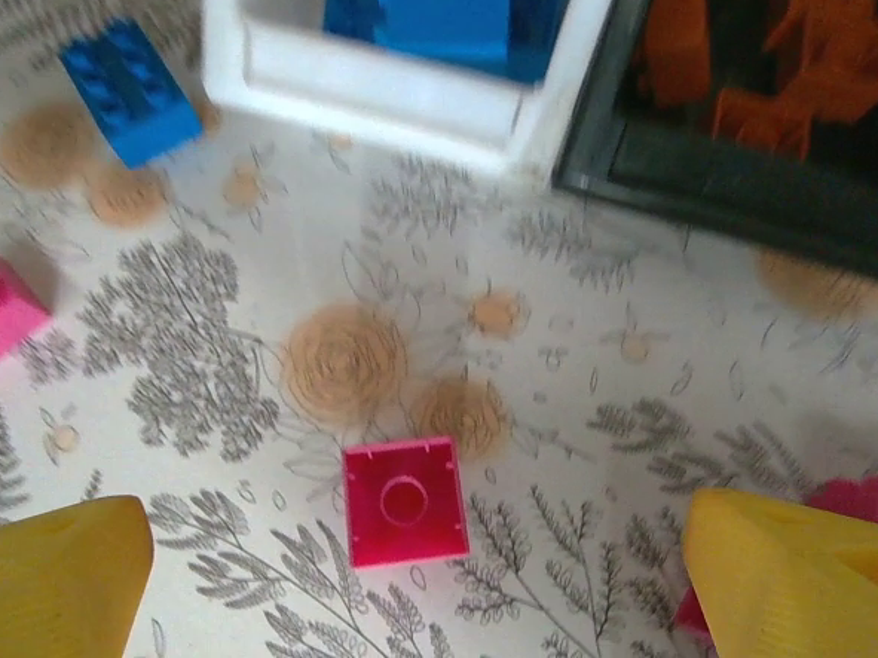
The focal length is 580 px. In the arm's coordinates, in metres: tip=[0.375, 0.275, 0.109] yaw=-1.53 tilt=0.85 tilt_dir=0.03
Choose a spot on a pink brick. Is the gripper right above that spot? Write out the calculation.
Pink brick: at (401, 486)
Spot straight below the gripper: (413, 535)
Gap right in the image: about -0.003 m
Gap up in the image: about 0.013 m
Image right, in the arm's axes = (cos(yaw), sin(yaw)) = (cos(-1.53), sin(-1.53)) = (0.041, -0.999)
Image up, in the arm's axes = (-sin(yaw), cos(yaw)) = (0.999, 0.041)
Move = gap right * image right + gap up * image up = -0.003 * (0.041, -0.999) + 0.013 * (0.999, 0.041) = (0.013, 0.004) m
Goal = tip + move = (0.375, 0.275) + (0.013, 0.004) = (0.388, 0.279) m
Length of the move = sqrt(0.013^2 + 0.004^2) = 0.014 m
Lined up (within 0.02 m)? 0.014 < 0.02, so yes
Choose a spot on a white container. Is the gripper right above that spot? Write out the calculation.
White container: at (269, 60)
Spot straight below the gripper: (413, 535)
Gap right in the image: about -0.044 m
Gap up in the image: about 0.144 m
Image right, in the arm's axes = (cos(yaw), sin(yaw)) = (cos(-1.53), sin(-1.53)) = (0.041, -0.999)
Image up, in the arm's axes = (-sin(yaw), cos(yaw)) = (0.999, 0.041)
Move = gap right * image right + gap up * image up = -0.044 * (0.041, -0.999) + 0.144 * (0.999, 0.041) = (0.142, 0.050) m
Goal = tip + move = (0.375, 0.275) + (0.142, 0.050) = (0.517, 0.325) m
Length of the move = sqrt(0.142^2 + 0.050^2) = 0.151 m
Lined up (within 0.02 m)? 0.151 >= 0.02, so no
